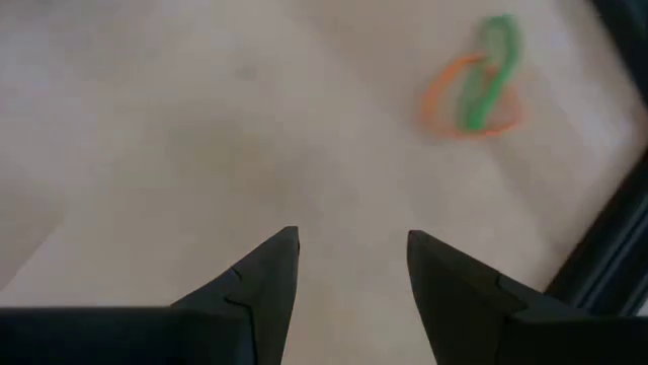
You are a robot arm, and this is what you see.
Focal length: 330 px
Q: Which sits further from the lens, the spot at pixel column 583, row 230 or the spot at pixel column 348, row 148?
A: spot at pixel column 583, row 230
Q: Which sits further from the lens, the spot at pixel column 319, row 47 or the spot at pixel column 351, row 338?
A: spot at pixel column 351, row 338
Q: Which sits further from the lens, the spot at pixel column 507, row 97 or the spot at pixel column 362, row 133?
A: spot at pixel column 507, row 97
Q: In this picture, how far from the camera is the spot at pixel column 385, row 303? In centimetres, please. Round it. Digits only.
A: 21
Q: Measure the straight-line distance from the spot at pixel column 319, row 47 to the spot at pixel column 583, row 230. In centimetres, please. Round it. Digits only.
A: 25
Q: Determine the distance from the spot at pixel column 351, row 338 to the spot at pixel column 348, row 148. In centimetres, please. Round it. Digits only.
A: 12
